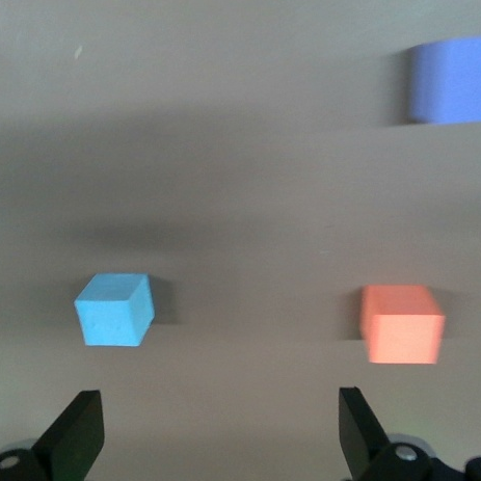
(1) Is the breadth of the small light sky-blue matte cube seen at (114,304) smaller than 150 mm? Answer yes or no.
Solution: yes
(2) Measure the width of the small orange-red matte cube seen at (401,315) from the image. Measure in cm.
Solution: ~8.5 cm
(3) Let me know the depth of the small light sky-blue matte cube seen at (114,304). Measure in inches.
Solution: ~16.6 in
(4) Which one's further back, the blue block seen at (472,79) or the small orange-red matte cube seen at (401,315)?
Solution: the small orange-red matte cube
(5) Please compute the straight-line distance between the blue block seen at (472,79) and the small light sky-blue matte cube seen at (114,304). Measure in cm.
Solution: ~38.2 cm
